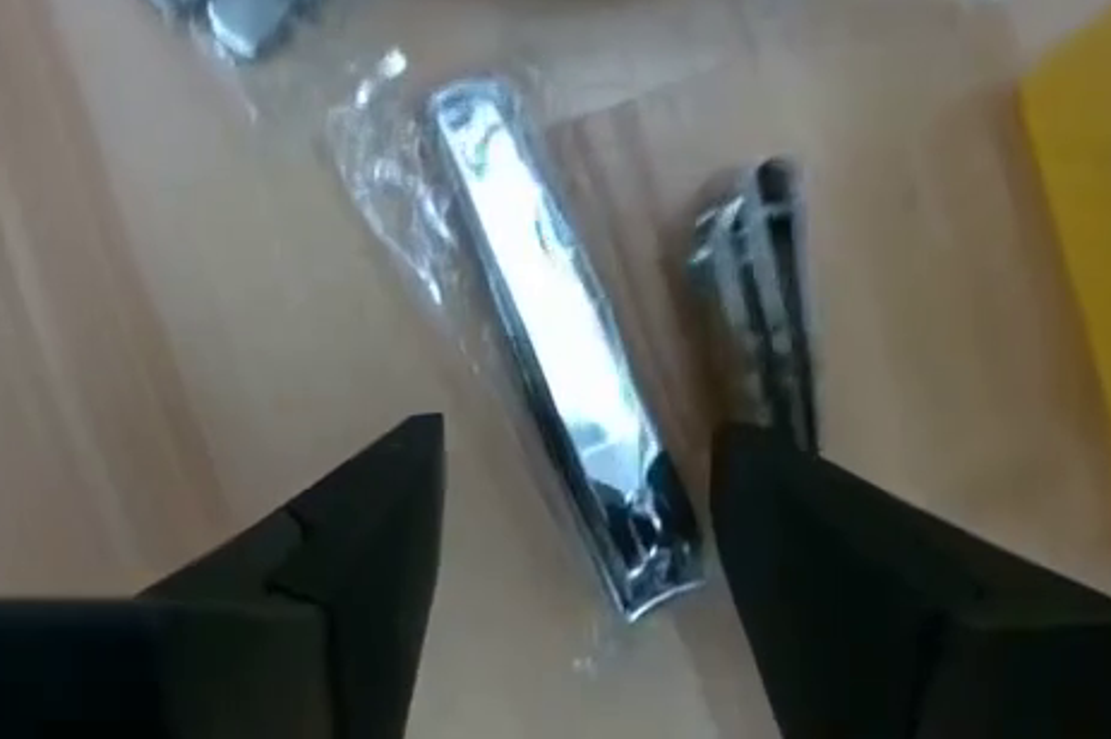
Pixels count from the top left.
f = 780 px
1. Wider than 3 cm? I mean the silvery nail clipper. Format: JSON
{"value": false}
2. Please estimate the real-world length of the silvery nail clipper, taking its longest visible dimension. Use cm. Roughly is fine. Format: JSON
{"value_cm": 8}
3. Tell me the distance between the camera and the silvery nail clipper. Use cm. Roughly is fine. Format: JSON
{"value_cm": 11}
